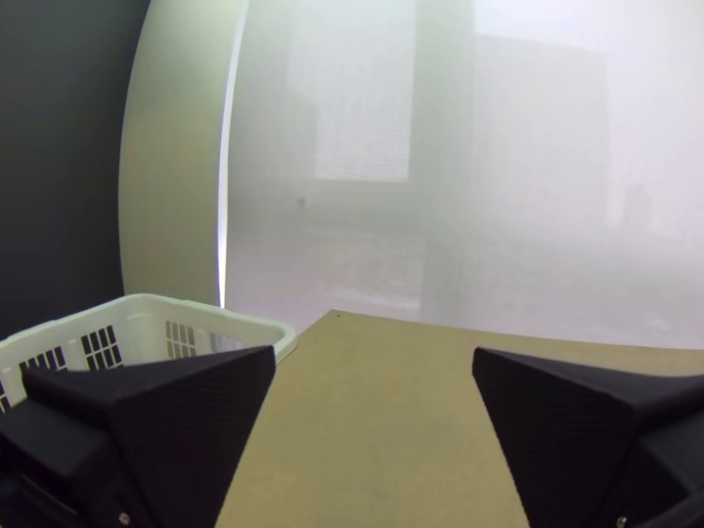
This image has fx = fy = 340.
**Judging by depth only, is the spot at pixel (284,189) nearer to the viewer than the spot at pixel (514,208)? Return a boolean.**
false

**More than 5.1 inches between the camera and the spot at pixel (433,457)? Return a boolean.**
true

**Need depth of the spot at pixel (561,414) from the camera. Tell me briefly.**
Estimated at 2.2 inches.

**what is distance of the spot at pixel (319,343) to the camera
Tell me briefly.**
16.1 inches from the camera.

